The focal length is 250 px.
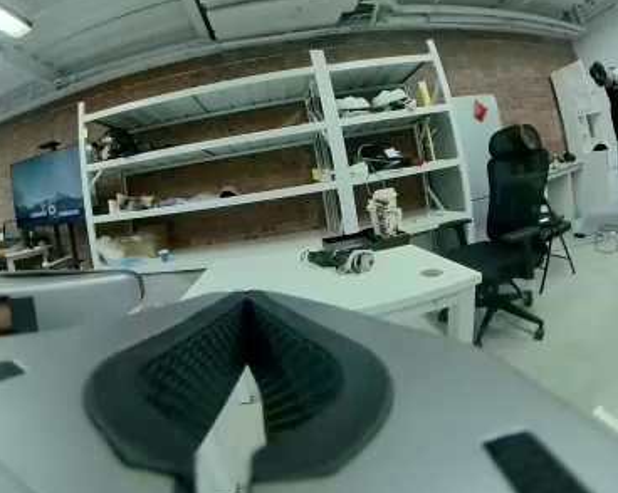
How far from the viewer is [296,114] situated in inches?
84.66

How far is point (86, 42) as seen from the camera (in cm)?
136.5

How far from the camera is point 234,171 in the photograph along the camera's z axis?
2.21 metres

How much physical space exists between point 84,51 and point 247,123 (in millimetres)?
2076

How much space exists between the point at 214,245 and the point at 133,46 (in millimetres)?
2371

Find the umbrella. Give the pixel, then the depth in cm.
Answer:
(350, 257), 80.1 cm

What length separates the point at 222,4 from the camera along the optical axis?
1.33m

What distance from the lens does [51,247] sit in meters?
2.04

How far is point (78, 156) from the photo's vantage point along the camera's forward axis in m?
1.55

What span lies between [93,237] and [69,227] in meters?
0.66

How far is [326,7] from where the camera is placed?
159.7 centimetres

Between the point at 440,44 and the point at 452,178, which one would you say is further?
the point at 440,44

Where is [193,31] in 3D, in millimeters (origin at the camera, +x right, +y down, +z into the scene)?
(-1129, -2190, 1799)

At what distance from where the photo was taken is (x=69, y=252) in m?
2.03

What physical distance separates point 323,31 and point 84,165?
2.51 metres

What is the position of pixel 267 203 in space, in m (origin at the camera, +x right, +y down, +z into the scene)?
(-0.376, -0.388, 2.322)

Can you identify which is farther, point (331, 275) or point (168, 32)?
point (168, 32)
